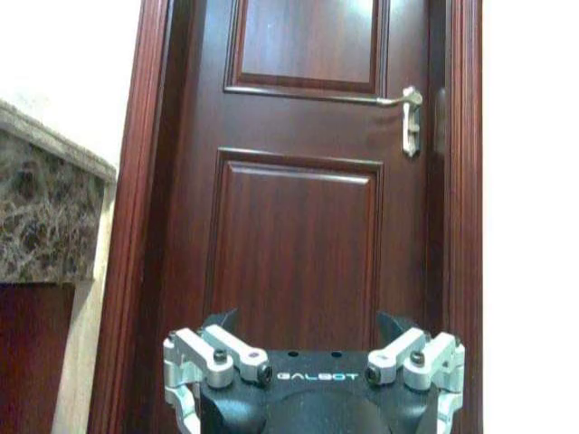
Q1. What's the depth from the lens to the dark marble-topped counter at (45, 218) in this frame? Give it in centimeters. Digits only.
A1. 51.6

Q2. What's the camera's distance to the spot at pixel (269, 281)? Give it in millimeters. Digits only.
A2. 746

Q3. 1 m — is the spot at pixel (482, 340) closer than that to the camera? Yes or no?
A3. Yes.

